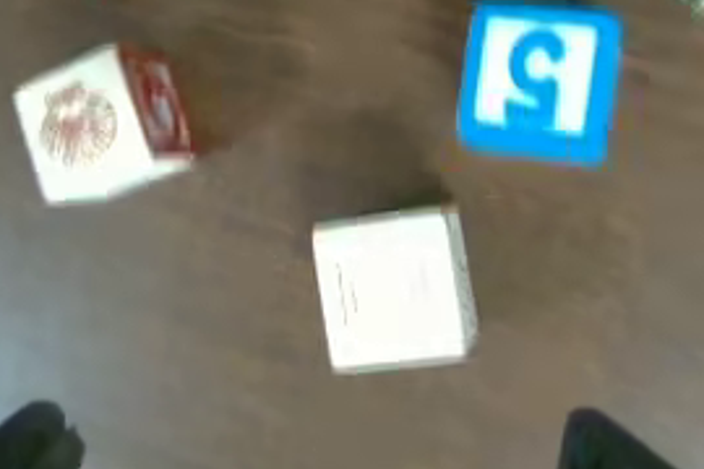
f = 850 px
Work out how far the pale wooden alphabet cube seen at (102, 118) is from the camera's viewpoint. Give it in millimeters. Write numbers in words.
Answer: Two hundred three millimetres
need width of the pale wooden alphabet cube seen at (102, 118)
Give it in millimeters. Write numbers in words.
Answer: Forty millimetres
